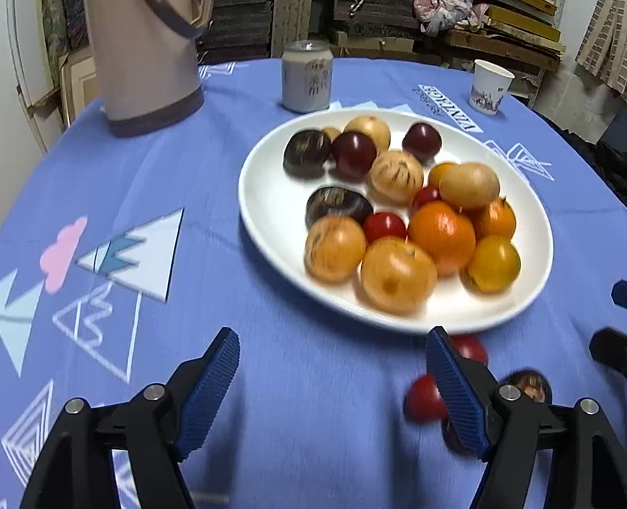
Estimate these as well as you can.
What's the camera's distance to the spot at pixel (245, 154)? Around 30.1 centimeters.
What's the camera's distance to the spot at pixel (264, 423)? Around 14.4 centimeters.
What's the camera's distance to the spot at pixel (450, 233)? Around 17.3 centimeters.
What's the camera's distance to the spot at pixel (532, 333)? Around 17.5 centimeters.
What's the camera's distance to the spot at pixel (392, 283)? Around 15.5 centimeters.
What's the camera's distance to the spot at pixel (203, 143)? Around 31.8 centimeters.
